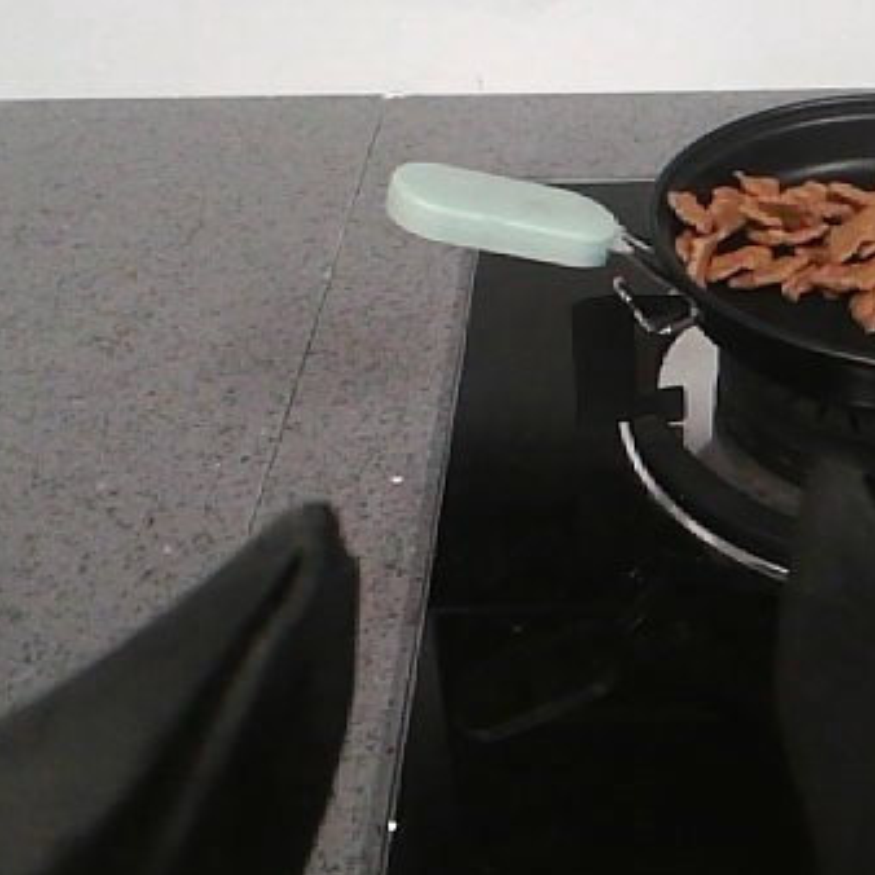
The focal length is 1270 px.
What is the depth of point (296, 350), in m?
0.487
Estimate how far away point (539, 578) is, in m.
0.383
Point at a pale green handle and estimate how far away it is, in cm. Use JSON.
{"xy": [446, 203], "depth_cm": 33.9}
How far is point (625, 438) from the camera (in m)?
0.426
